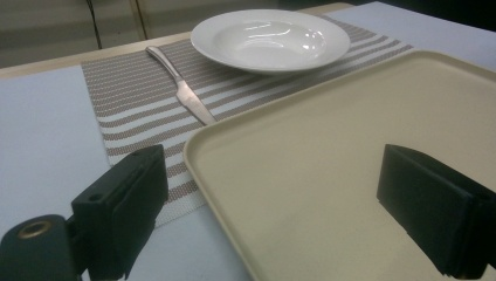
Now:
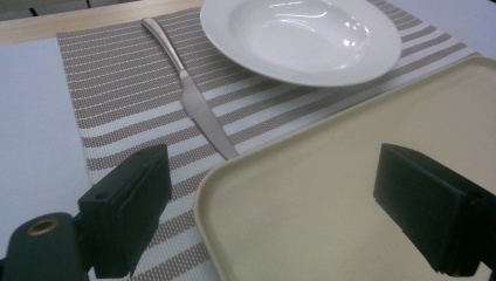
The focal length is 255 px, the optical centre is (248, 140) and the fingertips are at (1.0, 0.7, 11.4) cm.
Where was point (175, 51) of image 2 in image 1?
[172, 66]
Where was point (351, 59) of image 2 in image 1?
[312, 57]
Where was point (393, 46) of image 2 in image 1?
[344, 42]
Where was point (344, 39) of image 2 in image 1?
[305, 45]
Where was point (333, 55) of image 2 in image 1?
[298, 57]
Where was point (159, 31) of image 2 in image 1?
[160, 53]
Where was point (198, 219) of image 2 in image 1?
[188, 164]
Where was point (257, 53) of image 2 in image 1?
[238, 59]
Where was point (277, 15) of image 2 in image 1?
[252, 37]
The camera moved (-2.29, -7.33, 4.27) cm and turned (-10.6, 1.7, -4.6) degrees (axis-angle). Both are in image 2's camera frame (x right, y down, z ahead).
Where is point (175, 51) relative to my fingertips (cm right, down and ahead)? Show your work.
Same point in image 1: (172, 66)
Lens distortion: small
Corrected for the turn = (172, 66) rotated by (10.6, -1.7, 4.6) degrees = (166, 3)
Disparity in y = 3 - 51 = -48 px
Pixels from centre = 3 - 140 = -137 px
Depth = (focal length × move down - pixels from centre × move ahead) / disparity = (255 × (-7.33) - (-137) × 4.27) / (-48) = (-1869.15 - (-584.99)) / (-48) = -1284.16 / (-48) = 26.8 cm
Right of the camera = (x - centre x) × depth / focal length = (175 - 248) × 26.8 / 255 = -7.7 cm
Down from the camera = (y - centre y) × depth / focal length = (51 - 140) × 26.8 / 255 = -9.4 cm
Offset = (right, down, depth) - fingertips = (-7.7, -9.4, 26.8) - (1.0, 0.7, 11.4) = (-8.7, -10.1, 15.4) cm
Would closing now pinch that exact spot? no
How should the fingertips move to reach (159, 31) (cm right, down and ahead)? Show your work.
Same point in image 1: (160, 53)
Lens distortion: small
Corrected for the turn = (160, 53) rotated by (10.6, -1.7, 4.6) degrees = (153, -13)
Disparity in y = -13 - 31 = -44 px
Pixels from centre = -13 - 140 = -153 px
Depth = (focal length × move down - pixels from centre × move ahead) / disparity = (255 × (-7.33) - (-153) × 4.27) / (-44) = (-1869.15 - (-653.31)) / (-44) = -1215.84 / (-44) = 27.6 cm
Right of the camera ≈ -9.7 cm
Down from the camera ≈ -12.0 cm
Offset = (right, down, depth) - fingertips = (-9.7, -12.0, 27.6) - (1.0, 0.7, 11.4) = (-10.7, -12.7, 16.2) cm
Would closing now pinch that exact spot? no
